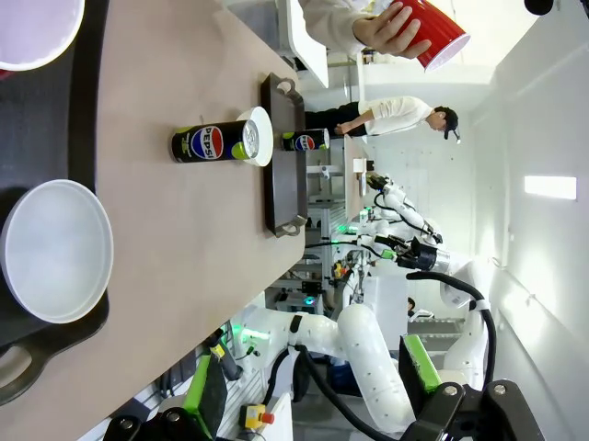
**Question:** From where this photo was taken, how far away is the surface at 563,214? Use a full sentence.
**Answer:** The camera sees the surface at 563,214 at a depth of 7.7 ft.

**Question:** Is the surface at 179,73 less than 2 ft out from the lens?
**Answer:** Yes

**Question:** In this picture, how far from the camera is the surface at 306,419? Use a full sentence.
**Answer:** In camera coordinates, the surface at 306,419 has a depth of 13.5 ft.

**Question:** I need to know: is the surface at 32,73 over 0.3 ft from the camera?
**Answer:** Yes

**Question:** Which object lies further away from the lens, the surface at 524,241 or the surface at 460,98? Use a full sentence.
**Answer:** Between the surface at 524,241 and the surface at 460,98, the greater distance from the camera belongs to the surface at 460,98.

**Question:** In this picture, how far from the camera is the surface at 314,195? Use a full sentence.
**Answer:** Relative to the camera, the surface at 314,195 sits at a depth of 11.1 ft.

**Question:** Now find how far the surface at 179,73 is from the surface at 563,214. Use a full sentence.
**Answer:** The straight-line distance between the surface at 563,214 and the surface at 179,73 is 10.7 ft.

